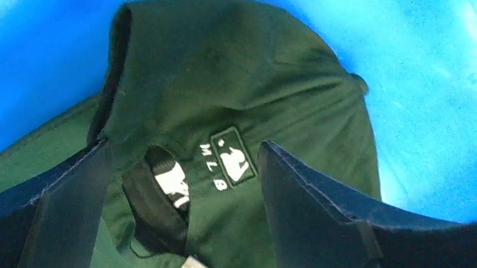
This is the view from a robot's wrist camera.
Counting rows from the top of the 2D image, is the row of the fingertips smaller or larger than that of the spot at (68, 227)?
Smaller.
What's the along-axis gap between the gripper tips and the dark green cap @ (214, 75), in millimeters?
44 millimeters.
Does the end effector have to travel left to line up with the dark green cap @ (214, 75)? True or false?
False.
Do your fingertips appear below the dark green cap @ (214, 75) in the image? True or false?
True.
